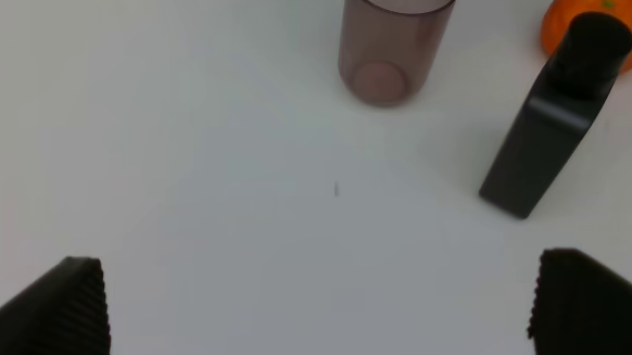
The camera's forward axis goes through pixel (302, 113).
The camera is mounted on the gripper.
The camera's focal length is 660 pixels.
[request] What are the components, in centimeters, of the vector that starts at the fingertips and ends at the cup? Use camera axes x right, y down, z forward.
[reply] (5.3, -8.2, 26.1)
[request] In centimeters, what is the displacement from the camera's optical center to the pump bottle? Use the axes x right, y down, z forward.
[reply] (13.1, 1.1, 34.3)
